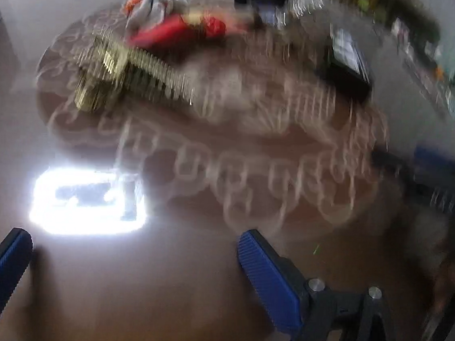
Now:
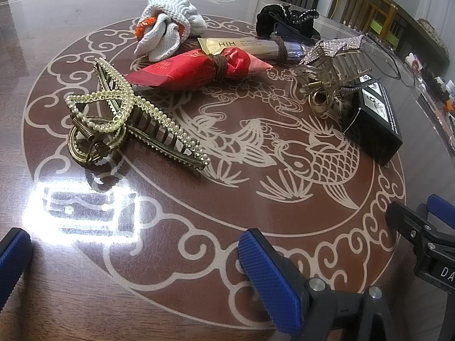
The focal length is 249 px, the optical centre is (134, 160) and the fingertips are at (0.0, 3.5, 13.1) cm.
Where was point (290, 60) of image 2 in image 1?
[264, 27]
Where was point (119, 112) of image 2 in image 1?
[116, 68]
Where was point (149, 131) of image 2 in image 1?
[142, 83]
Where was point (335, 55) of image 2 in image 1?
[302, 16]
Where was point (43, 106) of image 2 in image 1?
[50, 76]
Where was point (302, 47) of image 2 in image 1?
[276, 16]
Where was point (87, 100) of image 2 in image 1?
[88, 62]
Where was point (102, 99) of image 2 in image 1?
[101, 61]
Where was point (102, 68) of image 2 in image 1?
[99, 38]
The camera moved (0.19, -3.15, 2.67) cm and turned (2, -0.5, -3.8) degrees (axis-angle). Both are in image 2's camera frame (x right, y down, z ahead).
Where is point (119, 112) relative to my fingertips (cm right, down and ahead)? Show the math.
Match in image 1: (116, 68)
Lens distortion: too large to triangulate
Estimated depth ≈ 13.7 cm
Right of the camera = (x - centre x) · depth / focal length = (119 - 134) · 13.7 / 249 = -0.8 cm
Down from the camera = (y - centre y) · depth / focal length = (112 - 160) · 13.7 / 249 = -2.6 cm
Offset = (right, down, depth) - fingertips = (-0.8, -2.6, 13.7) - (0.0, 3.5, 13.1) = (-0.8, -6.1, 0.6) cm
Is that point where the fingertips would close? no
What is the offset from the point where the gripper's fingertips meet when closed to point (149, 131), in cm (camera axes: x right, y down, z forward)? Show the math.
Match in image 1: (142, 83)
Lens distortion: too large to triangulate
Estimated depth ≈ 14.6 cm
Right of the camera = (x - centre x) · depth / focal length = (149 - 134) · 14.6 / 249 = 0.9 cm
Down from the camera = (y - centre y) · depth / focal length = (131 - 160) · 14.6 / 249 = -1.7 cm
Offset = (right, down, depth) - fingertips = (0.9, -1.7, 14.6) - (0.0, 3.5, 13.1) = (0.9, -5.2, 1.5) cm
Is that point where the fingertips would close? no
